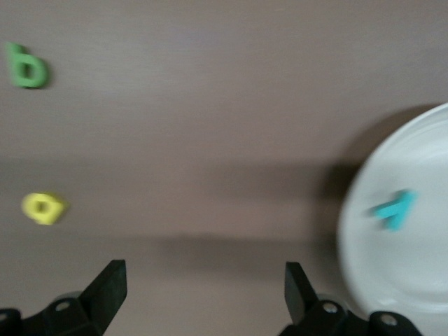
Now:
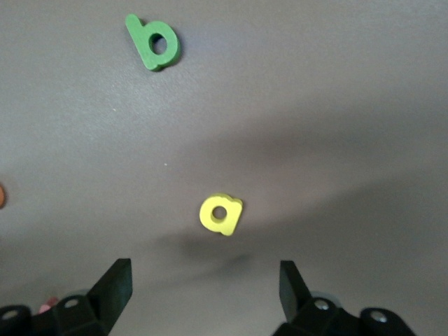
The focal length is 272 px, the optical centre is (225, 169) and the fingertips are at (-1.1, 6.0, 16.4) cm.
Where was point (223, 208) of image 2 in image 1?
[46, 204]
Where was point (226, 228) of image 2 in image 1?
[46, 219]
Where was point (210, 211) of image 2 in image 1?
[35, 203]
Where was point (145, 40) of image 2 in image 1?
[16, 65]
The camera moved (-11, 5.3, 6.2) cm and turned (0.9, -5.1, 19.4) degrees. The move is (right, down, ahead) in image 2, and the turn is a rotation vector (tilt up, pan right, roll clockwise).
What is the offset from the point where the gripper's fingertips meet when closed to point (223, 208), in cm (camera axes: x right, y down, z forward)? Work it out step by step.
Match in image 1: (46, 204)
Lens distortion: small
With the camera's turn undone = (46, 204) rotated by (-0.9, 5.1, -19.4) degrees = (99, 257)
Shift in x = 99 - 223 = -124 px
Pixels from centre = 99 - 225 = -126 px
Depth = (focal length * move right - pixels from centre * move ahead) / shift = (272 * (-11) - (-126) * 6.2) / (-124) = (-2992 - (-781.2)) / (-124) = -2210.8 / (-124) = 17.8 cm
Right of the camera = (x - centre x) * depth / focal length = (223 - 225) * 17.8 / 272 = -0.1 cm
Down from the camera = (y - centre y) * depth / focal length = (208 - 169) * 17.8 / 272 = 2.6 cm
Offset = (right, down, depth) - fingertips = (-0.1, 2.6, 17.8) - (-1.1, 6.0, 16.4) = (1.0, -3.4, 1.4) cm
Would the fingertips close on that exact spot? no
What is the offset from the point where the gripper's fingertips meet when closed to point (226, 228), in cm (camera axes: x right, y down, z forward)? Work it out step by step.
Match in image 1: (46, 219)
Lens distortion: small
With the camera's turn undone = (46, 219) rotated by (-0.9, 5.1, -19.4) degrees = (103, 271)
Shift in x = 103 - 226 = -123 px
Pixels from centre = 103 - 225 = -122 px
Depth = (focal length * move right - pixels from centre * move ahead) / shift = (272 * (-11) - (-122) * 6.2) / (-123) = (-2992 - (-756.4)) / (-123) = -2235.6 / (-123) = 18.2 cm
Right of the camera = (x - centre x) * depth / focal length = (226 - 225) * 18.2 / 272 = 0.1 cm
Down from the camera = (y - centre y) * depth / focal length = (228 - 169) * 18.2 / 272 = 3.9 cm
Offset = (right, down, depth) - fingertips = (0.1, 3.9, 18.2) - (-1.1, 6.0, 16.4) = (1.2, -2.1, 1.8) cm
Would the fingertips close on that exact spot? no
